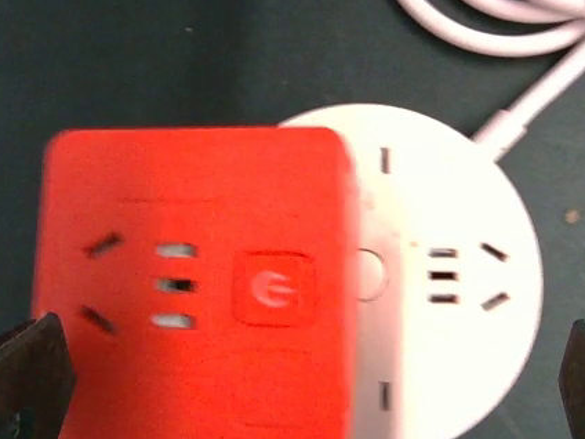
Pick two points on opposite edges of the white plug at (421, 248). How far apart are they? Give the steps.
Actual span ≈ 9.3 cm
Opposite edges: (398, 109), (453, 437)
Apparent span = √((453 - 398)² + (437 - 109)²) = 333 px
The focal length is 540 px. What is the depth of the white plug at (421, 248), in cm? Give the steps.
Distance = focal length · actual span / apparent span = 540 · 9.3 / 333 = 15.1 cm
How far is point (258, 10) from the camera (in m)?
0.199
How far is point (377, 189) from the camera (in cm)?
15.8
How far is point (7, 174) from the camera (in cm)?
19.4
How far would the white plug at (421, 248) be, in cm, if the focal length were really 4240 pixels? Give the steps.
Distance = focal length · actual span / apparent span = 4240 · 9.3 / 333 = 118.4 cm
